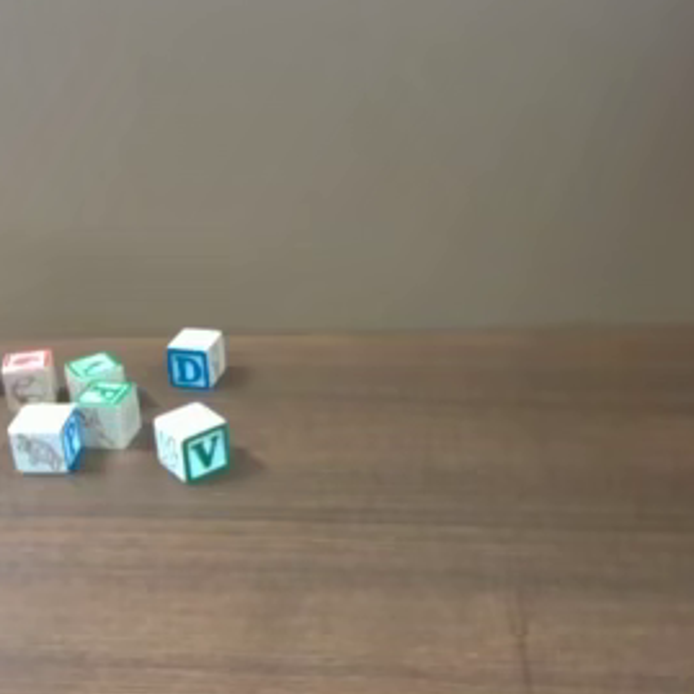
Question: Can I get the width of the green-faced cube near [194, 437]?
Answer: 0.042 m.

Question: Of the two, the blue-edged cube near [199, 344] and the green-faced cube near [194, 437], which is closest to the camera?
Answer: The green-faced cube.

